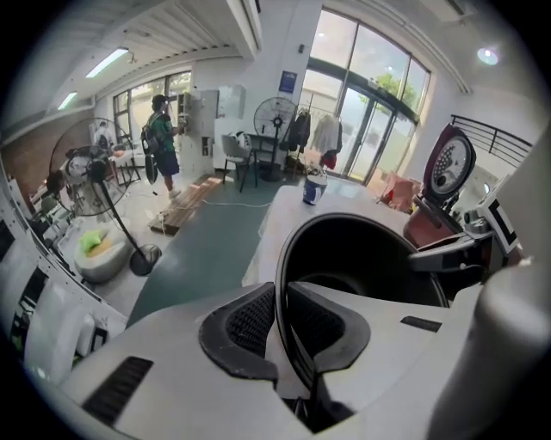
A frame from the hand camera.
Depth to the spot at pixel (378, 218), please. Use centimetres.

Around 49.9 centimetres.

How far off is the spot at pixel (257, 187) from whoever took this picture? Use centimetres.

That's 207.6 centimetres.

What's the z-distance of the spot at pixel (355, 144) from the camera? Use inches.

112.0 inches.

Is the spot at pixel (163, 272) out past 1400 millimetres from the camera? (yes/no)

no

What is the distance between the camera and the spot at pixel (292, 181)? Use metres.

Around 2.527 metres.

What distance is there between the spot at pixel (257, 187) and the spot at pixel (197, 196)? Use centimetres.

Estimated: 95.1 centimetres.

